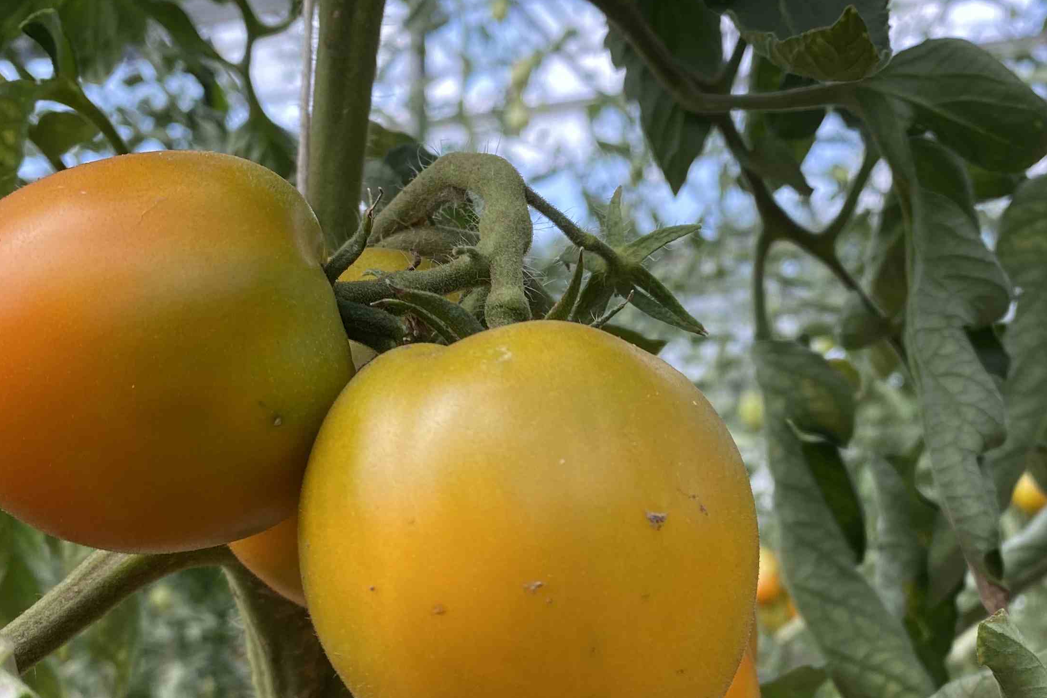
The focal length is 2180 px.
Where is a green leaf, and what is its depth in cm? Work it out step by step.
Position in the image: (946, 327)
Edges: (890, 67), (989, 579)
Size in the image = √((989 − 890)² + (579 − 67)²) = 521 px
Real size ≈ 11.0 cm
Depth = focal length × real size / size in the image = 2180 × 11.0 / 521 = 46.0 cm
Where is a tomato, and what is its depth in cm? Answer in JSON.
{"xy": [531, 559], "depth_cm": 31.5}
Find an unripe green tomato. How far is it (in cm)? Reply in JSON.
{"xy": [128, 350], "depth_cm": 32.8}
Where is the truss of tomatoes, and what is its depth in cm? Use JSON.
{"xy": [370, 488], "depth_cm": 32.3}
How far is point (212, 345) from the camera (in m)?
0.331
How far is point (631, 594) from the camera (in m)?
0.317
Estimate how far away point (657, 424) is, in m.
0.326
